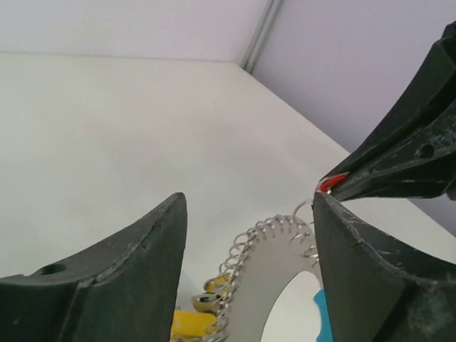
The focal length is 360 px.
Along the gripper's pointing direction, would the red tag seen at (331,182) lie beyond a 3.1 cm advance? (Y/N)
Y.
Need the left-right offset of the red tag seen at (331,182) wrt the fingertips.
53 mm to the right.
